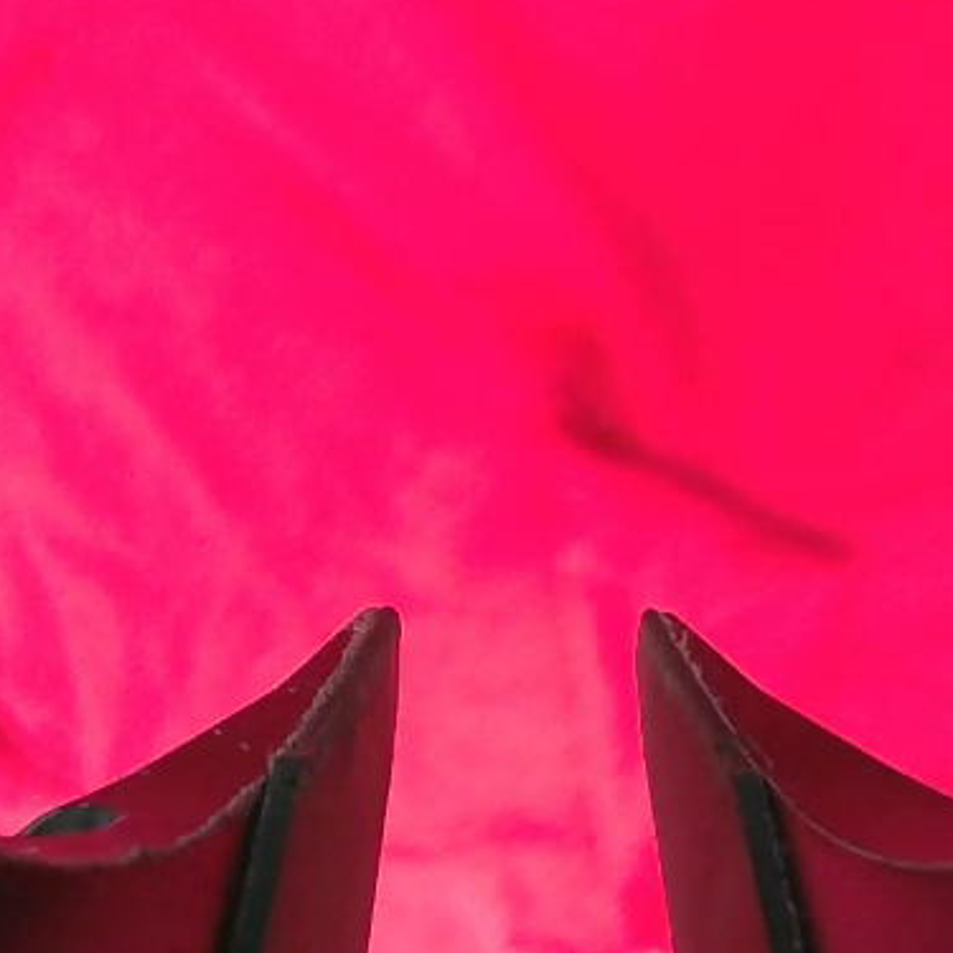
* **TCP lateral offset to the cloth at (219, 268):** 0.060 m left
* **the cloth camera distance:** 0.202 m
